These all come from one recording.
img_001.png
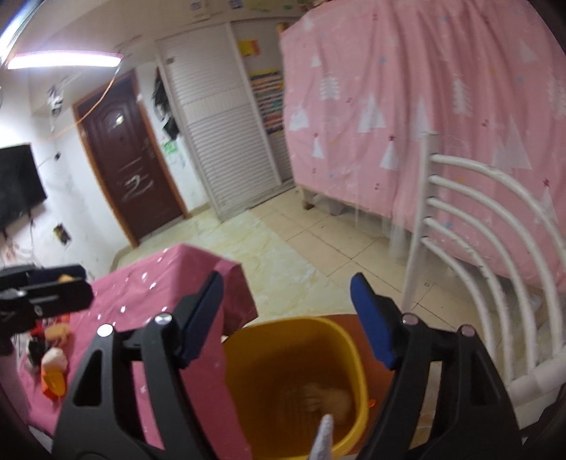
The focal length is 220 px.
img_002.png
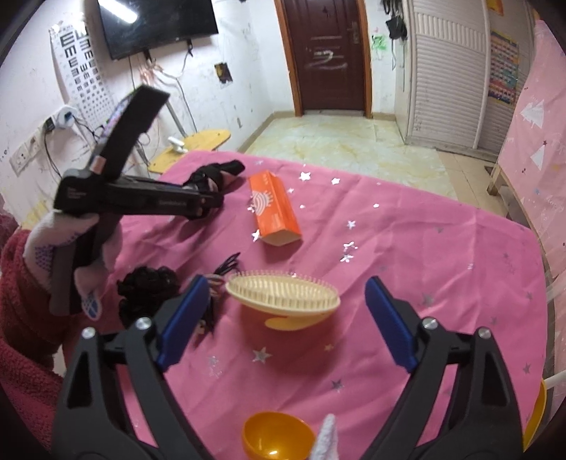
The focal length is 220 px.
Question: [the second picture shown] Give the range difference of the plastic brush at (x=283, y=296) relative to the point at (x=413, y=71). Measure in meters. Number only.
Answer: -1.05

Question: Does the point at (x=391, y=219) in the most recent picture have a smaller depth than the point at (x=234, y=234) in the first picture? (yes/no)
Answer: Yes

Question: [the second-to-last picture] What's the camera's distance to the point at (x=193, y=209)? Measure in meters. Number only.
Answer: 2.58

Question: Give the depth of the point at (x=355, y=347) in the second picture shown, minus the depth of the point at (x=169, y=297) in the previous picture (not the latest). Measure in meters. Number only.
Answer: -0.12

